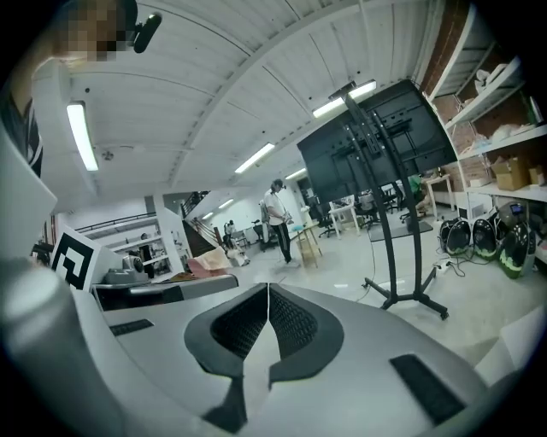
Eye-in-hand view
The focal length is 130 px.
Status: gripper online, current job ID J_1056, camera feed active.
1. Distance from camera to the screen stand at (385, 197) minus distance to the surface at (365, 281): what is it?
About 2.11 m.
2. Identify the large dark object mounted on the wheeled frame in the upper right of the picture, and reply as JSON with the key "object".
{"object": "display screen"}
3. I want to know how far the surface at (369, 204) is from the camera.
About 2.81 m.
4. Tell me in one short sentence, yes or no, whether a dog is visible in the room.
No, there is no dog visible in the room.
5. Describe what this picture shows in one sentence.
A wide-angle view from a gripper shows a bright indoor workspace with a white ceiling, people among tables and chairs, shelves along the sides, and a large screen on a wheeled stand.
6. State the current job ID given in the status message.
J_1056
